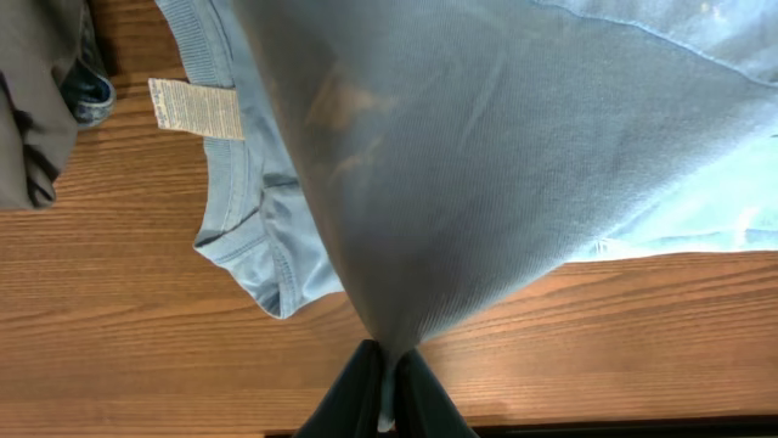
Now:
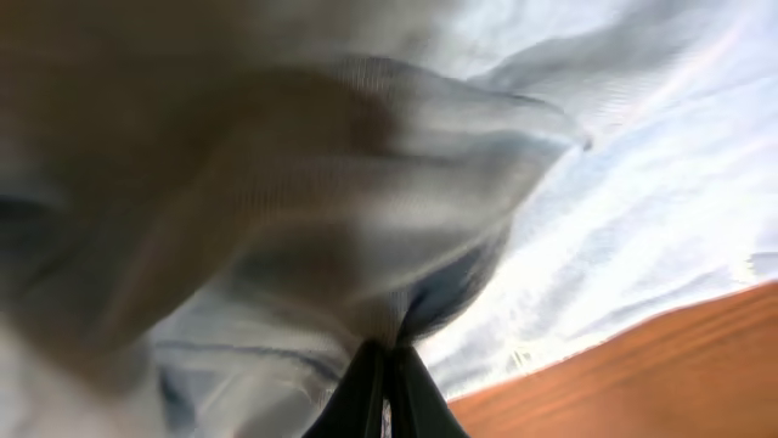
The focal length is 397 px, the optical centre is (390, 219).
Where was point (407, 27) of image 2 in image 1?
[642, 48]
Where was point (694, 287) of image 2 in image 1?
[707, 245]
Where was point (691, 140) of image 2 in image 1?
[739, 149]
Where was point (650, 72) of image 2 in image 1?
[735, 105]
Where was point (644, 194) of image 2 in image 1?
[705, 172]
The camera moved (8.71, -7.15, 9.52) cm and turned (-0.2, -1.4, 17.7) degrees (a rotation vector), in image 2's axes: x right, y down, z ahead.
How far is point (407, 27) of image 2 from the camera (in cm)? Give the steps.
Match in image 1: (642, 48)
Lens distortion: small
With the camera's turn undone = (642, 48) rotated by (0.2, 1.4, -17.7) degrees = (591, -27)
Shift in x = 591 - 407 = 184 px
Pixels from centre = 591 - 390 = 201 px
Depth = (focal length * move right - pixels from centre * move ahead) / shift = (397 * 8.71 - 201 * 9.52) / 184 = (3457.87 - 1913.52) / 184 = 1544.35 / 184 = 8.4 cm
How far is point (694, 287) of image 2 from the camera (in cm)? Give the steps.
Match in image 1: (707, 245)
Lens distortion: small
With the camera's turn undone = (707, 245) rotated by (0.2, 1.4, -17.7) degrees = (716, 143)
Shift in y = 143 - 287 = -144 px
Pixels from centre = 143 - 219 = -76 px
Depth = (focal length * move down - pixels from centre * move ahead) / shift = (397 * (-7.15) - (-76) * 9.52) / (-144) = (-2838.55 - (-723.52)) / (-144) = -2115.03 / (-144) = 14.7 cm
